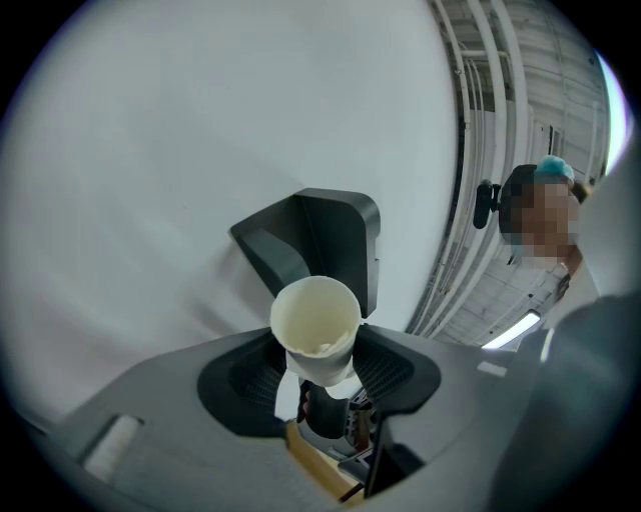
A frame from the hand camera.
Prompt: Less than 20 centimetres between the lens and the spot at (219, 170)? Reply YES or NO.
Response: YES

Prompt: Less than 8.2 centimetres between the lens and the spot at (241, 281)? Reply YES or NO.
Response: NO

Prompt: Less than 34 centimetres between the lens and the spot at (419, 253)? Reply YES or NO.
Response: NO

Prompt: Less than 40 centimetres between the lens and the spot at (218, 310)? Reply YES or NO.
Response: YES

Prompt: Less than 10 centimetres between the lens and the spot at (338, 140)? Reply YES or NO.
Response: NO

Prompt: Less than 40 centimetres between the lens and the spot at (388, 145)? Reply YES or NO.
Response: YES

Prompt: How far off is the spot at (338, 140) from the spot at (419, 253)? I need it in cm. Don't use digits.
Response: eighty centimetres

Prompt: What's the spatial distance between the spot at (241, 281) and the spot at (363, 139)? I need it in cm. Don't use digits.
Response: twenty-eight centimetres

